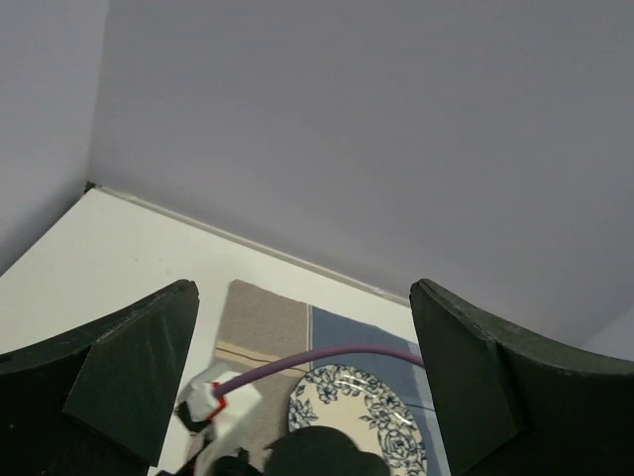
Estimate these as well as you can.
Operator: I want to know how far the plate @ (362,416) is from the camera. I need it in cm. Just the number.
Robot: 56.7
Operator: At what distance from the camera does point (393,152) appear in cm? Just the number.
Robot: 67.4
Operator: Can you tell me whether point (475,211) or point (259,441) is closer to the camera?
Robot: point (259,441)
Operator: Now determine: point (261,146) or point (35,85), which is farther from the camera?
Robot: point (261,146)
